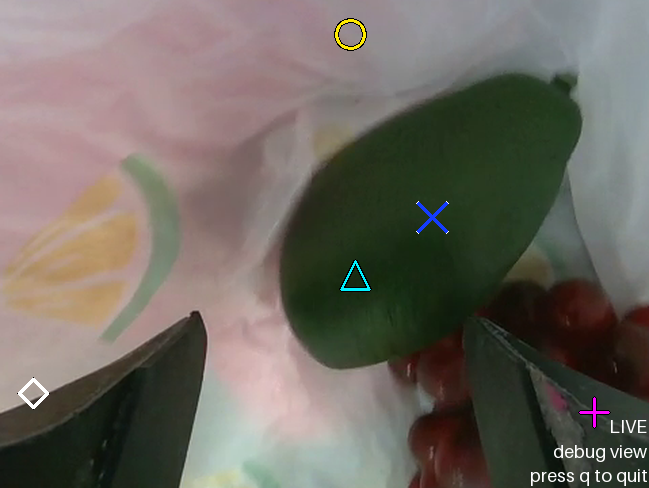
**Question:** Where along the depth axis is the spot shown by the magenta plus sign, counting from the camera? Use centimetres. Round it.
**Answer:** 8 centimetres

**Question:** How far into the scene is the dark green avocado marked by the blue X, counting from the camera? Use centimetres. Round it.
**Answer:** 14 centimetres

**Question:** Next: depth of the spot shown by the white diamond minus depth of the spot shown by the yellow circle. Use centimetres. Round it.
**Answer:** 5 centimetres

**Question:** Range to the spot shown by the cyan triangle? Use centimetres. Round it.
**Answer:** 15 centimetres

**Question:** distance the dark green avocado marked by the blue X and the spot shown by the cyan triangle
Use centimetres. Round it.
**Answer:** 3 centimetres

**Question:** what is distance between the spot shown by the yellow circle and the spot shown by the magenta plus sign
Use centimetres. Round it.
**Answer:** 12 centimetres

